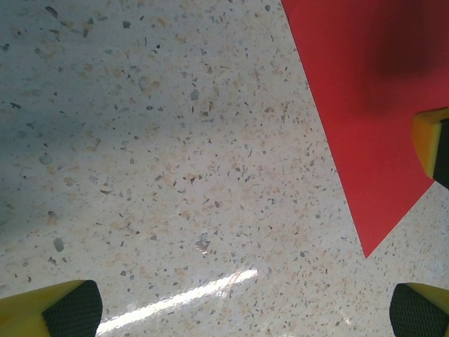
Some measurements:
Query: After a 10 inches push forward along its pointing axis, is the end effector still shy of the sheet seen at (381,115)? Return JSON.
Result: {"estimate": false}
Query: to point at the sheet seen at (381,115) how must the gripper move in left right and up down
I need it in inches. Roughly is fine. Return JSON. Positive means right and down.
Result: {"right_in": 4, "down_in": -1}
